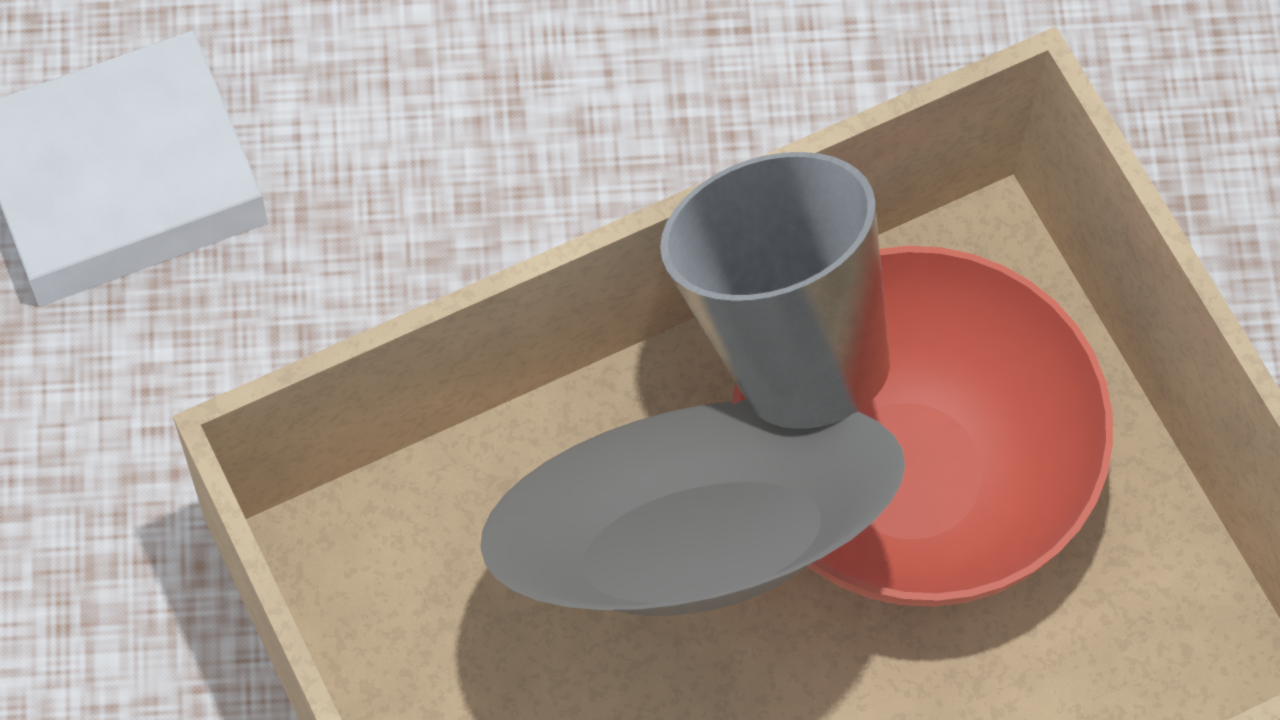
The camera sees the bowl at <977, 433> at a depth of 140 centimeters.
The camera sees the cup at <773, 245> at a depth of 133 centimeters.
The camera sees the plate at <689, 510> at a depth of 131 centimeters.
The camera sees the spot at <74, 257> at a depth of 141 centimeters.
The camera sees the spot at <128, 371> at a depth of 142 centimeters.
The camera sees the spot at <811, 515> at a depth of 128 centimeters.
